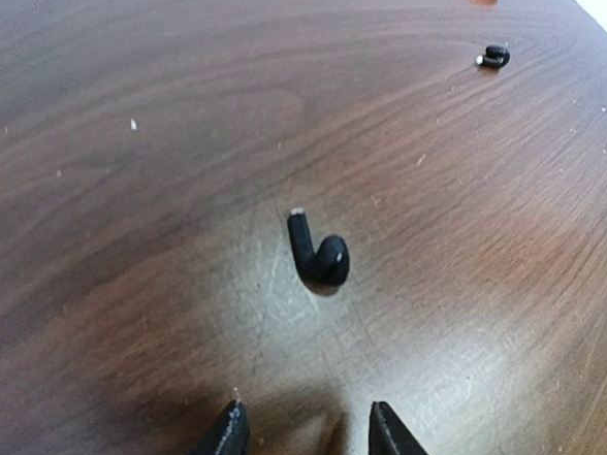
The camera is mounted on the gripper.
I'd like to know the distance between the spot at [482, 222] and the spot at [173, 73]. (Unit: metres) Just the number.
0.162
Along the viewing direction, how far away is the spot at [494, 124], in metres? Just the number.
0.176
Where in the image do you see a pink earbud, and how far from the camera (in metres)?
Not in the image.
